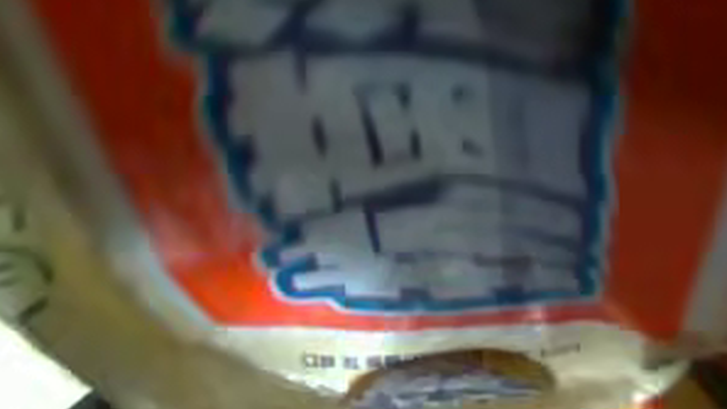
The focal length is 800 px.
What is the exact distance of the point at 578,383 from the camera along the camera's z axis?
0.09 metres

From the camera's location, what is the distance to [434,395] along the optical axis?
93 mm

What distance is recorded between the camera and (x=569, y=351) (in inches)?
3.59

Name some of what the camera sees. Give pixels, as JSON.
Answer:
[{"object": "bag", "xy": [385, 72]}]

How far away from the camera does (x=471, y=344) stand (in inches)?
3.49

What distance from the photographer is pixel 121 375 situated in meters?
0.10

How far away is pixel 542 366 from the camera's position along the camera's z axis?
9.1 centimetres

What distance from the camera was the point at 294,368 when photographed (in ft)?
0.30

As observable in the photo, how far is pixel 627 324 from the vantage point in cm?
9.2
